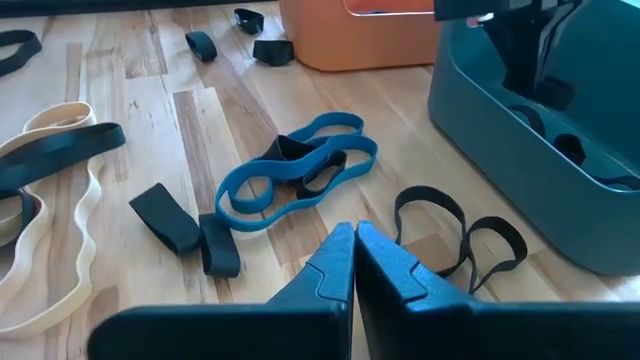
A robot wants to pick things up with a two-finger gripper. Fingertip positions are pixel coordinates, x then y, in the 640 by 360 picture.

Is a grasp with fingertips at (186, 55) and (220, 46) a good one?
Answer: Yes

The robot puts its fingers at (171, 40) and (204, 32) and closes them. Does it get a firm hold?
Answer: No

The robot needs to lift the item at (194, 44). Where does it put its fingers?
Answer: [[185, 53], [219, 45]]

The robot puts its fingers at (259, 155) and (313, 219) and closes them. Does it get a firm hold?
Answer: Yes

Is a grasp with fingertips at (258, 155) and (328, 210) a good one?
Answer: Yes

